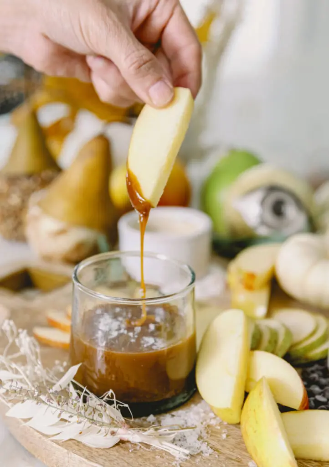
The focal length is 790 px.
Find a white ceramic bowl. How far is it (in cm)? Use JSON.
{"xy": [171, 235], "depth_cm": 59.9}
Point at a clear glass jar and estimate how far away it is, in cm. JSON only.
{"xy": [131, 343], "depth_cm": 44.7}
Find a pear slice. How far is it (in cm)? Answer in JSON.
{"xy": [158, 144], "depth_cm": 45.8}
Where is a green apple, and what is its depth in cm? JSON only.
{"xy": [223, 185], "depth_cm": 66.4}
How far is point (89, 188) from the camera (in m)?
0.63
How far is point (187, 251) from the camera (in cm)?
60.0
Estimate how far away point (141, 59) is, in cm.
47.3
